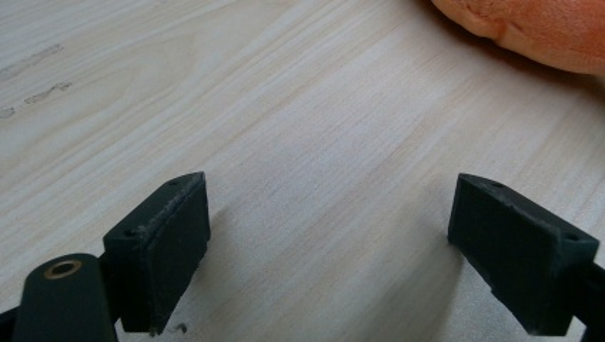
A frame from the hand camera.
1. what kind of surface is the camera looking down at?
it's a light surface with a wood grain pattern.
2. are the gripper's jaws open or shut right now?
the gripper is open, with a clear gap between its jaws.
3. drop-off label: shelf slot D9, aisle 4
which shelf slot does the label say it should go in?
slot D9
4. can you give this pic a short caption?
robot gripper over a pale tabletop
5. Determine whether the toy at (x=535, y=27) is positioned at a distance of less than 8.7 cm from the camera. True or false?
False.
